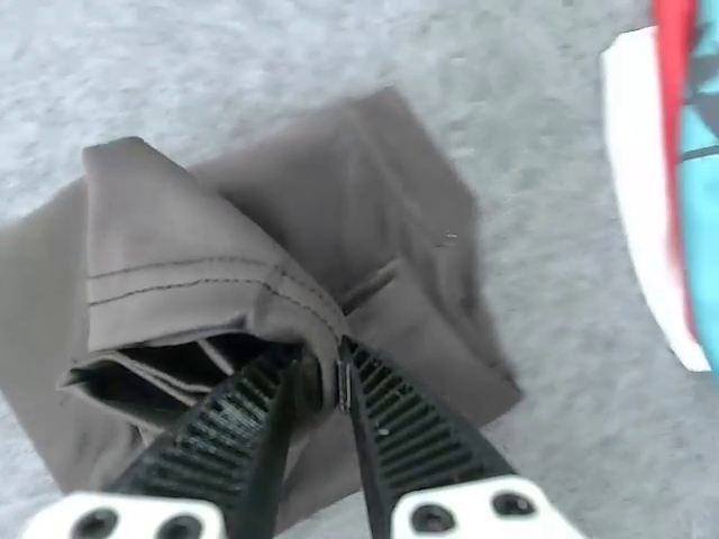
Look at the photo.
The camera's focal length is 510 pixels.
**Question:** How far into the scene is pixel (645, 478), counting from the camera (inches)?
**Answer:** 8.8

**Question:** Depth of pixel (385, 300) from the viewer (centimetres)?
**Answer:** 20.0

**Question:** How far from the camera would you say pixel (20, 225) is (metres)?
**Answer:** 0.183

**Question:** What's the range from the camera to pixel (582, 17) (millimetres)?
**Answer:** 218

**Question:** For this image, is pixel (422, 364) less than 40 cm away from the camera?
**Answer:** Yes.

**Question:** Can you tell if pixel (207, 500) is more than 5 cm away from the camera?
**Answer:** Yes.

